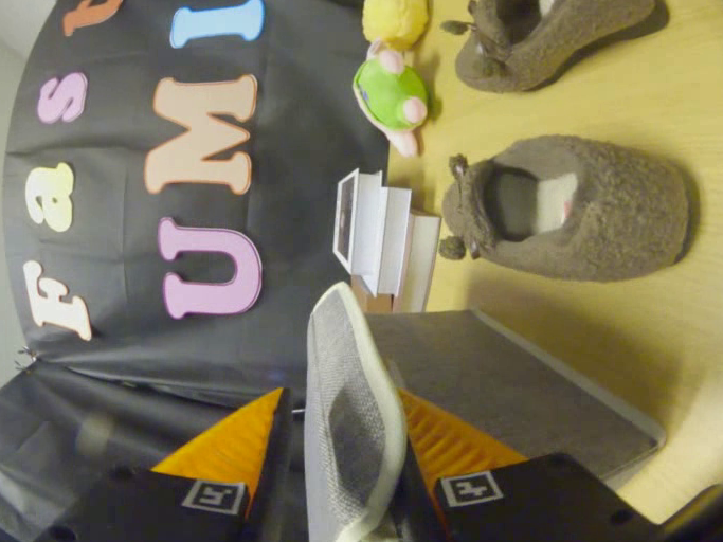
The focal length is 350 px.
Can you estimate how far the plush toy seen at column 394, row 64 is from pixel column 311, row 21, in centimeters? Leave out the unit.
55.7
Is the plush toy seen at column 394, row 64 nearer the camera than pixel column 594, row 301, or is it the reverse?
pixel column 594, row 301
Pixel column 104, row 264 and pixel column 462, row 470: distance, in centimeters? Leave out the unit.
110.0
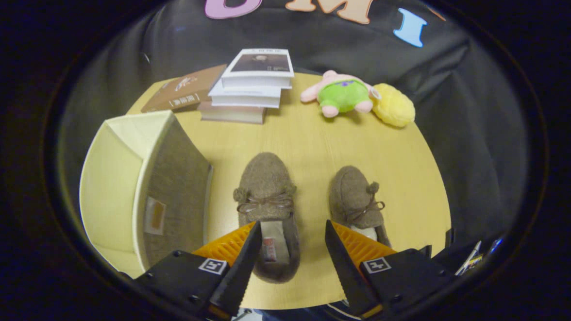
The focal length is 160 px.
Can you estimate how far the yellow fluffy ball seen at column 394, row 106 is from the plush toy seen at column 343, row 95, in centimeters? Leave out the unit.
18.4
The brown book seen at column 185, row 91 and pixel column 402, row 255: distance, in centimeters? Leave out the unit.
50.6
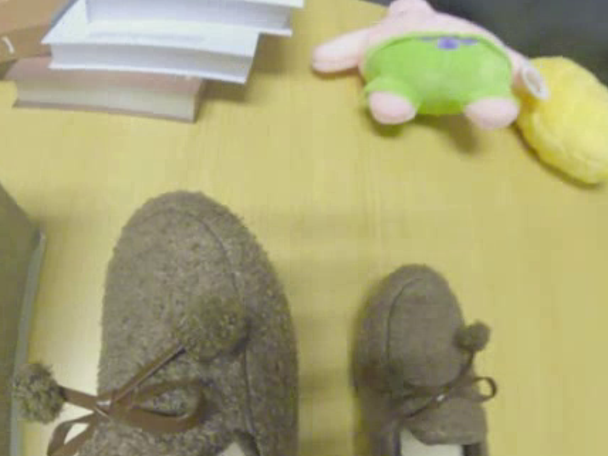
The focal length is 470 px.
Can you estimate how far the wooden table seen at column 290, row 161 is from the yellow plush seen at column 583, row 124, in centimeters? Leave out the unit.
31.7
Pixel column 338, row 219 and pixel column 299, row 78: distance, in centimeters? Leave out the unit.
18.5
